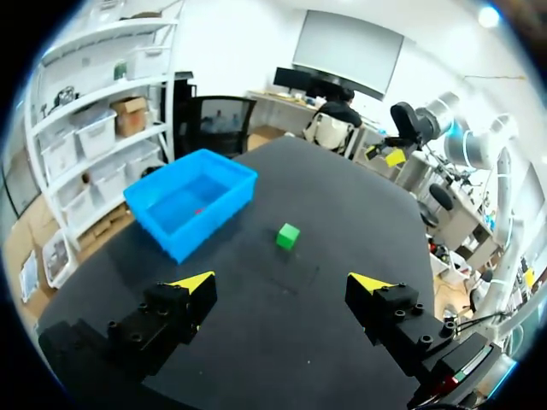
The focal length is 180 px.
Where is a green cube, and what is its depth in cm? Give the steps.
Pixel: (287, 237)
Opposite edges: (282, 247), (292, 226)
Size in pixels = sqrt((292 - 282)**2 + (247 - 226)**2) = 23 px
Physical size ~ 4.2 cm
Depth = focal length * physical size / size in pixels = 180 * 4.2 / 23 = 32.9 cm
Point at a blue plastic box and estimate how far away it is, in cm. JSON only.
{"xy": [185, 200], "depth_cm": 35.2}
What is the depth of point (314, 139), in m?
1.944
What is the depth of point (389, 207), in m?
0.544
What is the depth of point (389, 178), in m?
2.669
